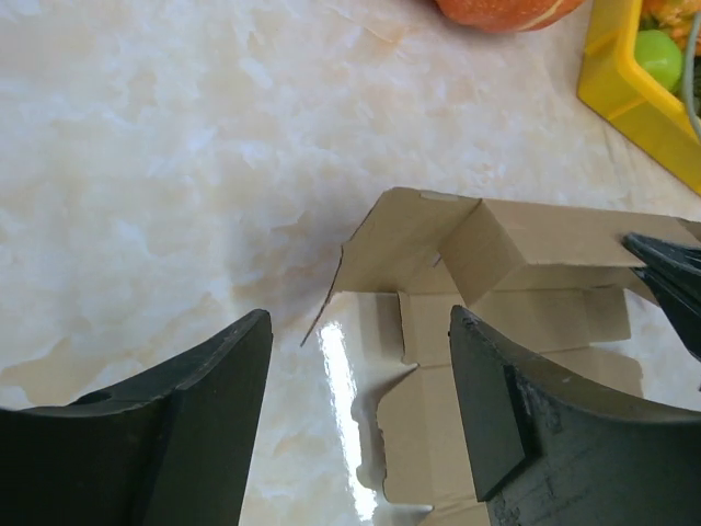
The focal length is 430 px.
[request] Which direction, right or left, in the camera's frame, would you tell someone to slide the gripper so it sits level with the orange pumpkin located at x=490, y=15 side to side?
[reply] Right.
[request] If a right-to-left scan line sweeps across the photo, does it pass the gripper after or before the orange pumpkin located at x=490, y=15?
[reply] After.
